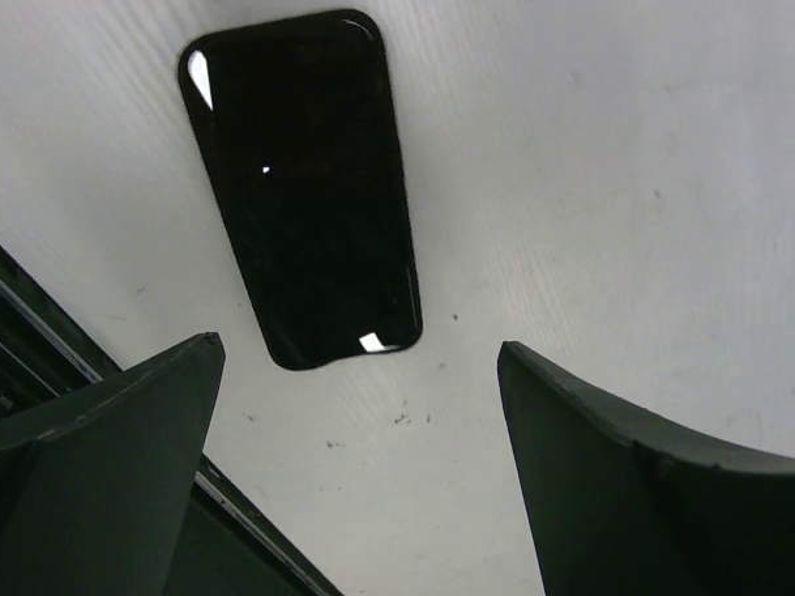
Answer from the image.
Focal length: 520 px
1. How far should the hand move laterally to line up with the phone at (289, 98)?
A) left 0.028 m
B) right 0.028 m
A) left 0.028 m
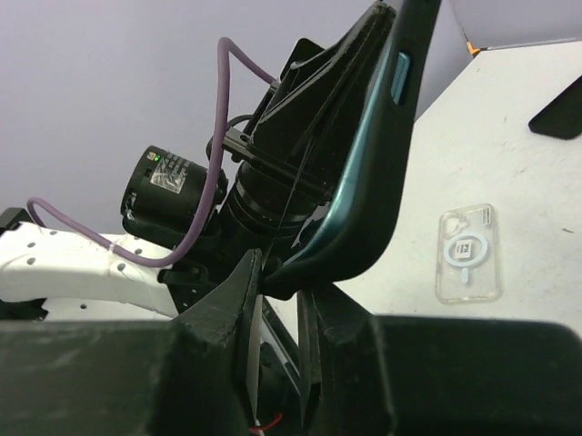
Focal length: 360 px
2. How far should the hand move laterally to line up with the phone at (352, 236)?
right 0.018 m
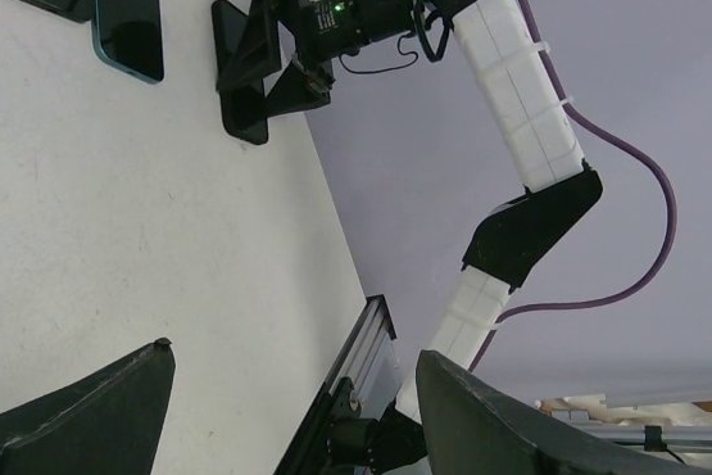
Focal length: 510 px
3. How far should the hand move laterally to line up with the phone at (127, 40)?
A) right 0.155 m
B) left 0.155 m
B) left 0.155 m
